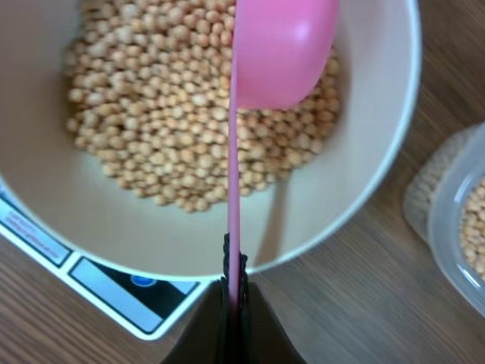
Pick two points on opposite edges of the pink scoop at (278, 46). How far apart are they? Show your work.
Real size: about 3.1 cm
Endpoints: (234, 46), (330, 46)
Size in the image = 330 - 234 = 96 px
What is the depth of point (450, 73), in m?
0.230
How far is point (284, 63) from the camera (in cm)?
10.5
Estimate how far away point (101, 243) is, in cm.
13.2
